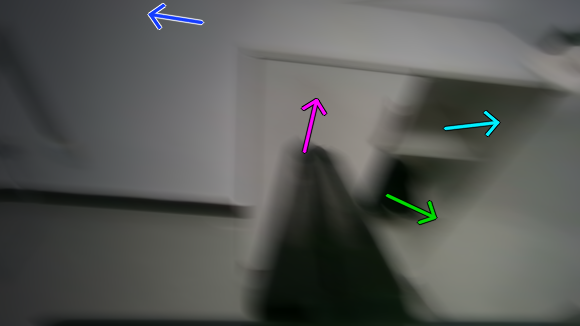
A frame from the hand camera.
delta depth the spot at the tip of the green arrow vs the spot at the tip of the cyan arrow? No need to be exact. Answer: around 13 cm
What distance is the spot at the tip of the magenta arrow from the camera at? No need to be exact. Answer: around 31 cm
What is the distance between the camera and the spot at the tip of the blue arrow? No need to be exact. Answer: around 45 cm
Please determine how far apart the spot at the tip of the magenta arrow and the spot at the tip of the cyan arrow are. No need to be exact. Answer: around 29 cm
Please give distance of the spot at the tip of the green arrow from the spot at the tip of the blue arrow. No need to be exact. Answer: around 59 cm
